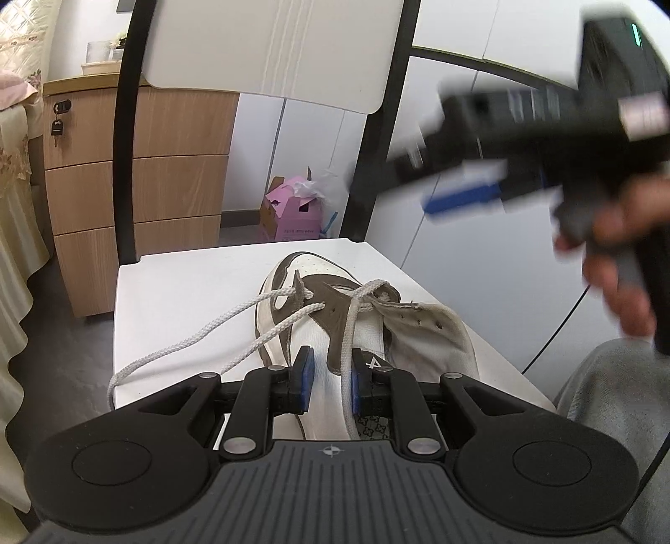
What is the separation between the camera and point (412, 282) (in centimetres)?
40.3

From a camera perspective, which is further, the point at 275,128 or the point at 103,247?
the point at 275,128

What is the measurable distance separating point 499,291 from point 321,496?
1.847 ft

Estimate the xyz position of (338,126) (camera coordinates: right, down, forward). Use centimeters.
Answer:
(2.3, -43.3, 80.9)

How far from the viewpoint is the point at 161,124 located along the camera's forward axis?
48.3cm

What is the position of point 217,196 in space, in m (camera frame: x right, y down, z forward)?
(-0.253, -0.189, 0.655)

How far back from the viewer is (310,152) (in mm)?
933

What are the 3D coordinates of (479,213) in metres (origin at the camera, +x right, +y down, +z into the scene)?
(0.275, -0.124, 0.527)

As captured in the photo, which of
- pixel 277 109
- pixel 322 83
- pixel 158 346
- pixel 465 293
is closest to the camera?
pixel 158 346

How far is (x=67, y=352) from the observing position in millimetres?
550

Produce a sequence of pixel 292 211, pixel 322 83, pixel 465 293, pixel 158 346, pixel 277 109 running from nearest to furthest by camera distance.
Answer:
pixel 158 346
pixel 322 83
pixel 465 293
pixel 292 211
pixel 277 109

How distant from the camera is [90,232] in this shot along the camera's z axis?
512 millimetres

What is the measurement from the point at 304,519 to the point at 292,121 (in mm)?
1132

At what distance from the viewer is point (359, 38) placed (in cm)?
30.2

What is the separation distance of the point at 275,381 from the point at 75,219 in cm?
64.6

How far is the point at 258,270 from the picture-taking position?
0.34 m

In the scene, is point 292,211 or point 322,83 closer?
point 322,83

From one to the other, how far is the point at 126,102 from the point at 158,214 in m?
0.42

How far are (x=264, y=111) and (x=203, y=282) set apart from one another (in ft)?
3.11

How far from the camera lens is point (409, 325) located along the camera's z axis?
7.02 inches

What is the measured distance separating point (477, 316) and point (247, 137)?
0.97 metres

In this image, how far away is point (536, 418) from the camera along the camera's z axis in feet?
0.20

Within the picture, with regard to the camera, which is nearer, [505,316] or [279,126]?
[505,316]
